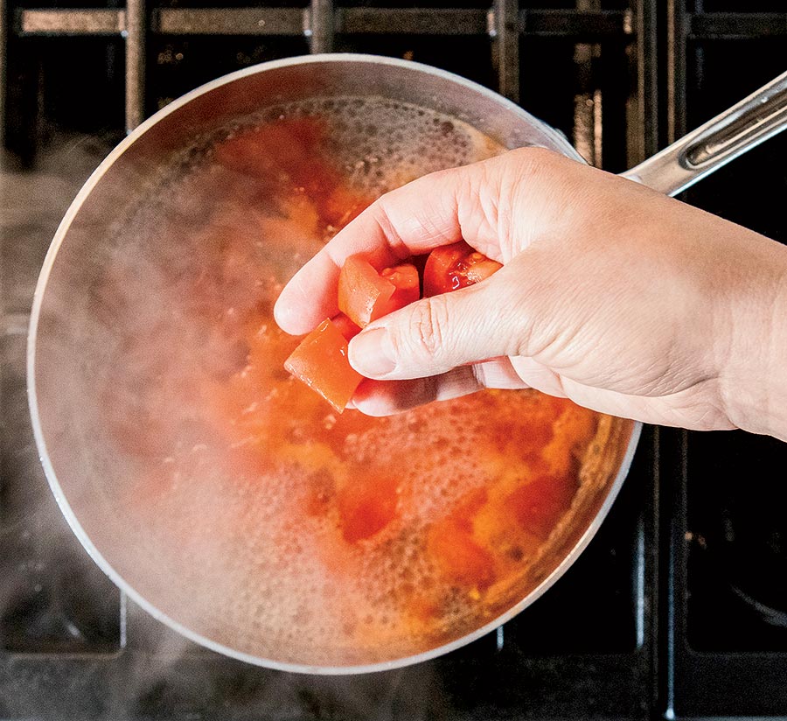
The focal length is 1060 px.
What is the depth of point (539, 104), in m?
0.44
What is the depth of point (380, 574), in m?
0.39
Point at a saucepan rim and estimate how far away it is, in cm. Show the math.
Location: (49, 465)
Edges: (193, 93), (372, 670)
Apparent size = √((372 - 193)² + (670 - 93)²) = 604 px
Real size ≈ 21.0 cm
Distance from the camera = focal length · real size / apparent size = 1060 · 21.0 / 604 = 36.9 cm
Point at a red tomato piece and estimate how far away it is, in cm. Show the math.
Location: (325, 365)
Edges: (309, 333), (344, 409)
Apparent size = √((344 - 309)² + (409 - 333)²) = 84 px
Real size ≈ 2.8 cm
Distance from the camera = focal length · real size / apparent size = 1060 · 2.8 / 84 = 35.3 cm
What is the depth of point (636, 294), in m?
0.32
